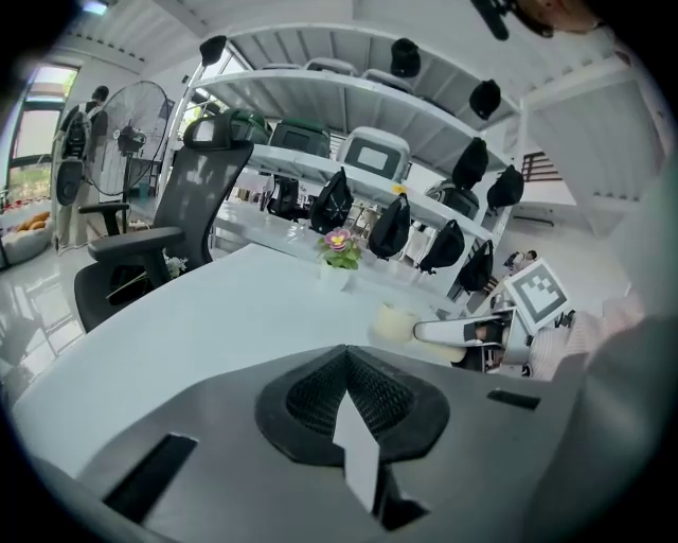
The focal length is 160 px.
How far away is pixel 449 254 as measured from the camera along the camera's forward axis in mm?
579

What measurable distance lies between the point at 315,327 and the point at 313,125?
0.882 m

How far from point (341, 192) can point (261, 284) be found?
0.438 m

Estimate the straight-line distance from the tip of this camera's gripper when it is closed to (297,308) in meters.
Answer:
0.201

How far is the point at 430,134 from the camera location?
64.0 centimetres

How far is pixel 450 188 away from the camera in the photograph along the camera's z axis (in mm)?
732

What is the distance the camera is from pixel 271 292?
0.992 ft

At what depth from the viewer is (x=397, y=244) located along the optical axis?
59.9cm

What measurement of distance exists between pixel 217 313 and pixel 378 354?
9.26 inches

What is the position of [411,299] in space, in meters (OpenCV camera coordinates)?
(0.235, 0.102, 0.516)

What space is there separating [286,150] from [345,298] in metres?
0.632

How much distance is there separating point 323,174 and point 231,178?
0.418 metres

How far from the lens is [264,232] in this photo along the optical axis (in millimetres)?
688

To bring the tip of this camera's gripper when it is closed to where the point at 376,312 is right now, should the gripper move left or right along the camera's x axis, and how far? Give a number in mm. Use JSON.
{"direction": "right", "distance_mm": 73}

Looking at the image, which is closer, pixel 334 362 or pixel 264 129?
pixel 334 362

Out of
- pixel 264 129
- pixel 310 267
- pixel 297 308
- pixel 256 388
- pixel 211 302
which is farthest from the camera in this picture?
pixel 264 129

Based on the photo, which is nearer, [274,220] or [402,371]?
[402,371]

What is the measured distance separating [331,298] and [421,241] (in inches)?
145.72

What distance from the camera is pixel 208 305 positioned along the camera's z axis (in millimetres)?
202

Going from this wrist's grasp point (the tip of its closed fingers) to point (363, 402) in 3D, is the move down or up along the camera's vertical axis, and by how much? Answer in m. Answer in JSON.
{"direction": "down", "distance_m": 0.026}

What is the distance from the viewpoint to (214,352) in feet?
0.480

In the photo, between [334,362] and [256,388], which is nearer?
[256,388]

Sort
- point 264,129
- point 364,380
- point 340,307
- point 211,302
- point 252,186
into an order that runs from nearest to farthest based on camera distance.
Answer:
point 364,380 < point 211,302 < point 340,307 < point 264,129 < point 252,186

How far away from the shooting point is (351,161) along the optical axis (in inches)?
24.76

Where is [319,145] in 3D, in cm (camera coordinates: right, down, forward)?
(-11.4, -60.4, 65.9)

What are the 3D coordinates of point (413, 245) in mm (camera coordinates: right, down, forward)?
(1767, -607, 3770)

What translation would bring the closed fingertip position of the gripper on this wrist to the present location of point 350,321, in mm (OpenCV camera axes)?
(6, 49, 195)
